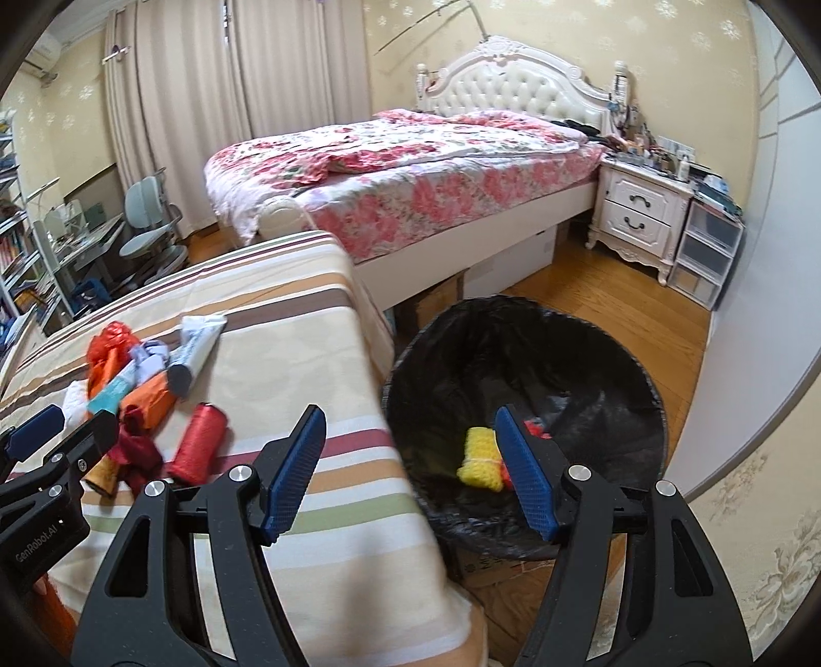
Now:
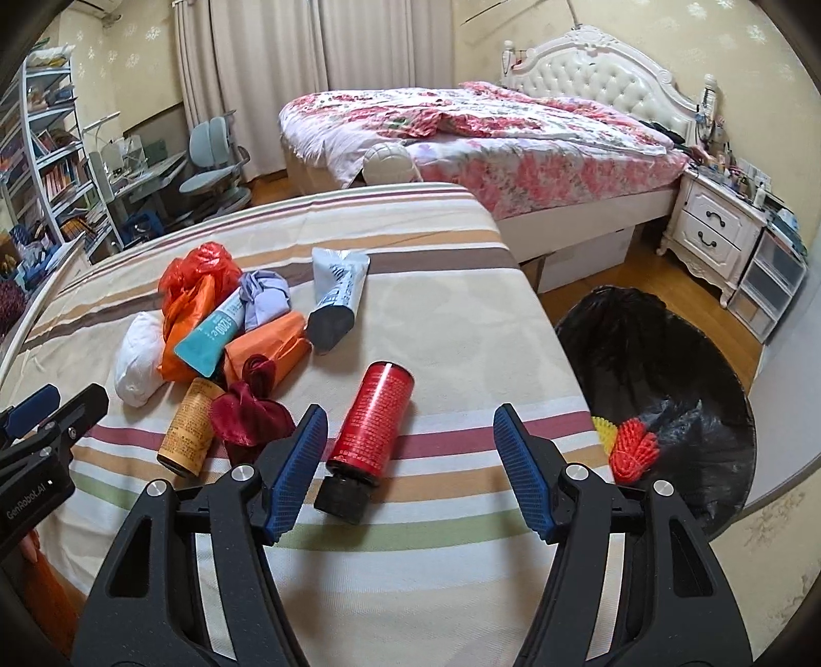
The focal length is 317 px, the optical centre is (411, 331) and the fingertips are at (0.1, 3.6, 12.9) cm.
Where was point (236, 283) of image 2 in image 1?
[131, 353]
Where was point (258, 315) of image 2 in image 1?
[142, 376]
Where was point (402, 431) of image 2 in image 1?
[221, 454]
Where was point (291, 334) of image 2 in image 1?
[159, 388]
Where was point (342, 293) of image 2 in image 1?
[184, 354]
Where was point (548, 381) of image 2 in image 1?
[340, 405]
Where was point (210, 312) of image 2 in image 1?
[113, 377]
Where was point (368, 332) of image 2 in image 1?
[213, 381]
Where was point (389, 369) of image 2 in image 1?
[206, 410]
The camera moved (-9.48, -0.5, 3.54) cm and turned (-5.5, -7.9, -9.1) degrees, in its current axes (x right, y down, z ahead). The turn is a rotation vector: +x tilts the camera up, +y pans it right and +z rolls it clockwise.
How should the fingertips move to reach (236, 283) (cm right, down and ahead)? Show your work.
Same point in image 1: (131, 353)
Lens distortion: too large to triangulate
Estimated depth ≈ 20.4 cm
Right of the camera ≈ -12.7 cm
Down from the camera ≈ -3.5 cm
Offset = (right, down, depth) - fingertips = (-12.7, -3.5, 20.4) - (0.1, 3.6, 12.9) = (-12.8, -7.1, 7.5) cm
Would closing now pinch that exact spot? no
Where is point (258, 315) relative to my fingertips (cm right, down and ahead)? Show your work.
Same point in image 1: (142, 376)
Lens distortion: too large to triangulate
Estimated depth ≈ 17.1 cm
Right of the camera ≈ -9.0 cm
Down from the camera ≈ -0.9 cm
Offset = (right, down, depth) - fingertips = (-9.0, -0.9, 17.1) - (0.1, 3.6, 12.9) = (-9.1, -4.5, 4.2) cm
Would closing now pinch that exact spot? no
